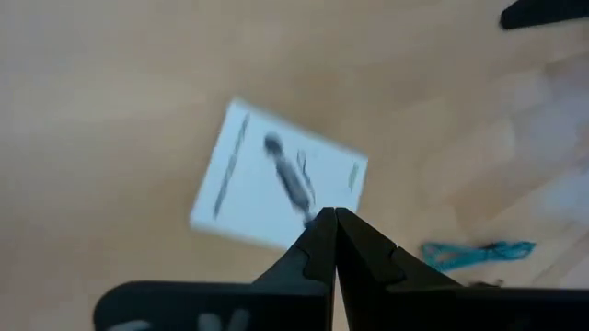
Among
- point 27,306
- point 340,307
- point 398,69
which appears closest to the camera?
point 27,306

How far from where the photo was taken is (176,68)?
193 millimetres

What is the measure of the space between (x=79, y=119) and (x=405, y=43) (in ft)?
0.90

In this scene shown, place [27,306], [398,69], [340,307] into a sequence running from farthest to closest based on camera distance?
[398,69] → [340,307] → [27,306]

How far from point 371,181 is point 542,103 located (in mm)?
320

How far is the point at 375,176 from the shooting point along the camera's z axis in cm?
24.9

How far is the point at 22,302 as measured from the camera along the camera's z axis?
0.496ft

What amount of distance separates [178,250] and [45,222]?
0.228ft

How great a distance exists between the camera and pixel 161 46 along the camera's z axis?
19.1 cm

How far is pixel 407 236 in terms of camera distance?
0.841 ft

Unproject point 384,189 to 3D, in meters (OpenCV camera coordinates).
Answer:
(0.073, 0.018, 0.252)

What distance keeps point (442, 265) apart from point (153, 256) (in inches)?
9.43

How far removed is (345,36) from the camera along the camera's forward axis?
0.833 ft

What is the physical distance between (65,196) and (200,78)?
105 mm

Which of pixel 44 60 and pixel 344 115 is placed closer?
pixel 44 60

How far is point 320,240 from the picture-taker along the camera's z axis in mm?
77

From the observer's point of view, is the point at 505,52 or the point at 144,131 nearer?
the point at 144,131

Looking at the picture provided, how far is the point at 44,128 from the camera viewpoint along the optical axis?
0.531ft

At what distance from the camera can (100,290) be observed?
0.17 m

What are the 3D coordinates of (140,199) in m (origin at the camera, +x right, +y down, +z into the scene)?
(-0.094, 0.019, 0.177)

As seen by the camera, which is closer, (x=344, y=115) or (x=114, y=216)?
(x=114, y=216)

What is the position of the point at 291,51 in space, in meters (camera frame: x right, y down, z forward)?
(-0.005, -0.090, 0.230)

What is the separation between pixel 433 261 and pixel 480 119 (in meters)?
0.18
